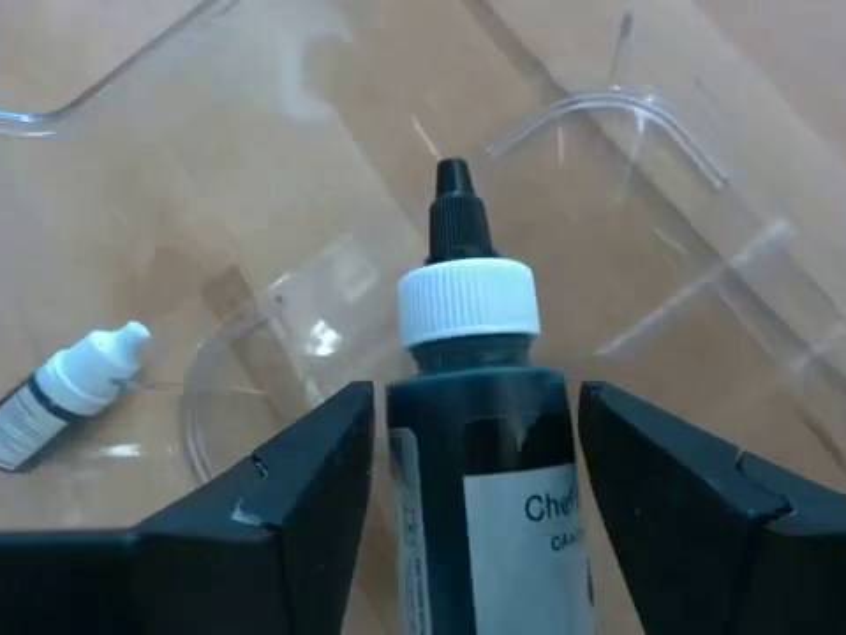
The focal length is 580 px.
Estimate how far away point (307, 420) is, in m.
0.087
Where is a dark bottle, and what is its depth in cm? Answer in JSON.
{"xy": [494, 567], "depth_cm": 8.5}
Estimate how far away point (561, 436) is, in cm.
9.2
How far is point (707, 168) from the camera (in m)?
0.130
